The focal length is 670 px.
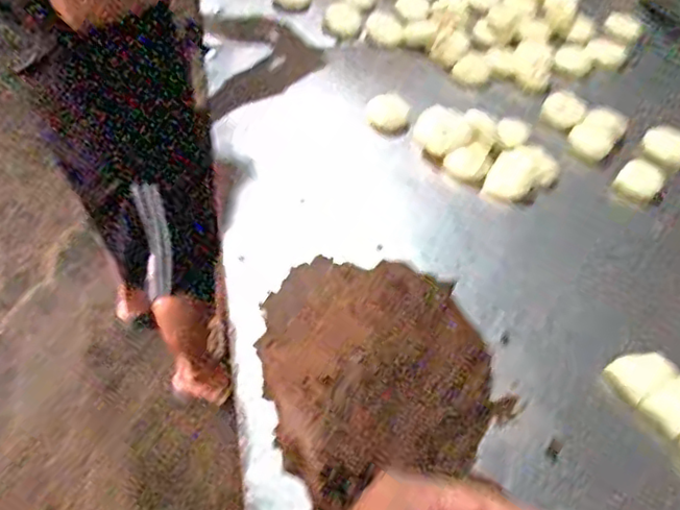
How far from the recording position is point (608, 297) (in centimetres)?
79.1

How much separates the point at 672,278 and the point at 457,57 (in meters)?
0.438

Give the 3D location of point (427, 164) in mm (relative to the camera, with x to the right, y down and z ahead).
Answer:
(114, -119, 875)

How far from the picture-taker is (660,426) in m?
0.676

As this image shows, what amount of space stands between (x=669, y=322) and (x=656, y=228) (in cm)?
14.2

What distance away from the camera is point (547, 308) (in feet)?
2.520

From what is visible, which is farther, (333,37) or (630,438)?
(333,37)

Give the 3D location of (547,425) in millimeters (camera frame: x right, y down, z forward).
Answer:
(206, 169, 672)

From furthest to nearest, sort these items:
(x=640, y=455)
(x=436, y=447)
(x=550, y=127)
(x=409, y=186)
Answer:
(x=550, y=127) → (x=409, y=186) → (x=640, y=455) → (x=436, y=447)

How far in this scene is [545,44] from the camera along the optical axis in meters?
1.078

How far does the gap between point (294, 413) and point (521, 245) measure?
377 mm

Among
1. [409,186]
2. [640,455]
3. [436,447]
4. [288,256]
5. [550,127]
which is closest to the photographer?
[436,447]

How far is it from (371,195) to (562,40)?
0.498 metres

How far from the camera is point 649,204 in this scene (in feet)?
2.852

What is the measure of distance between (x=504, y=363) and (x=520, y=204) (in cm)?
24.8

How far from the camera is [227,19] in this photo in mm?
1072

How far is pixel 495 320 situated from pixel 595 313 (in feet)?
0.406

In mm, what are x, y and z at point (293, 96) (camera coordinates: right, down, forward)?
(-66, -226, 941)

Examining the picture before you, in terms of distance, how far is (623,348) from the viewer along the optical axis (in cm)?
73.4

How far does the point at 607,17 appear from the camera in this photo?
3.768ft

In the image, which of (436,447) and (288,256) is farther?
(288,256)

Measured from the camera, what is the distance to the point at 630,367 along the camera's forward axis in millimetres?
711
